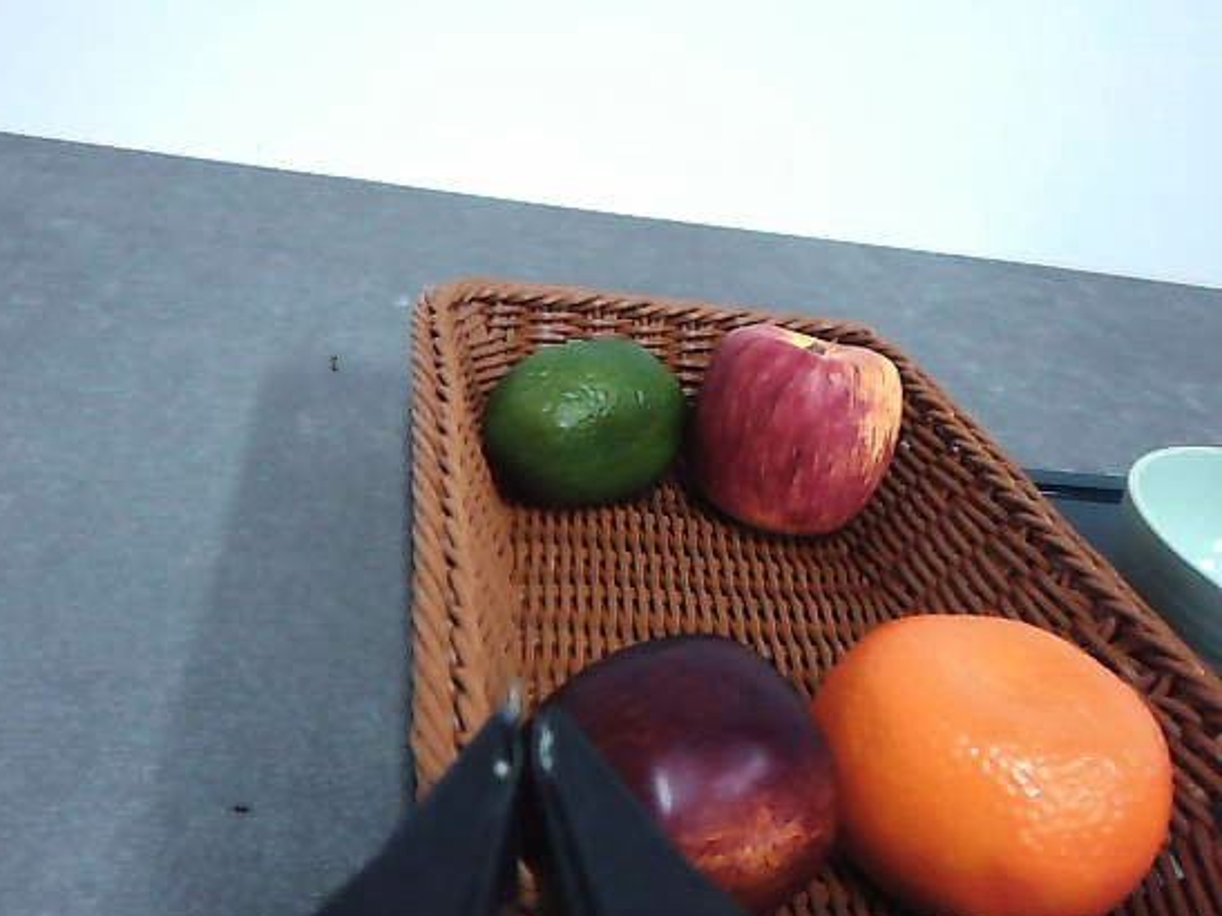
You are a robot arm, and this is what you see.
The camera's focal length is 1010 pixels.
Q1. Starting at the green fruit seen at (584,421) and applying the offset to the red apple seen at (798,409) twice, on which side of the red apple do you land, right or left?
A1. Right

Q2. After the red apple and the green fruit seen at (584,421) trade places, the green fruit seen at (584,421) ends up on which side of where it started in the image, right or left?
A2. Right

